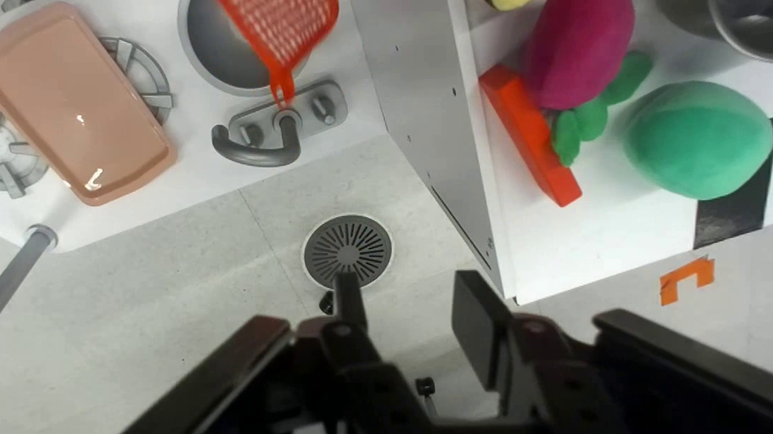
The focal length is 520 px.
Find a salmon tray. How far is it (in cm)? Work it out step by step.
Pixel: (73, 106)
Endpoints: (28, 141), (122, 72)
Apparent span = √((122 - 28)² + (141 - 72)²) = 117 px
True span ≈ 14.9 cm
Depth = focal length × true span / apparent span = 520 × 14.9 / 117 = 66.2 cm
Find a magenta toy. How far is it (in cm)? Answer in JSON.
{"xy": [580, 53], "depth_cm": 24.1}
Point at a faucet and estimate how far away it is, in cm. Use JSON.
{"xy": [259, 156], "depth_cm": 51.8}
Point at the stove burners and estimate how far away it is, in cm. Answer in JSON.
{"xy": [11, 183], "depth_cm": 67.7}
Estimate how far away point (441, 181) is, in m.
0.448
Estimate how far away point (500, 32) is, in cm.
27.8
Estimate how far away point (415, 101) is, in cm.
44.2
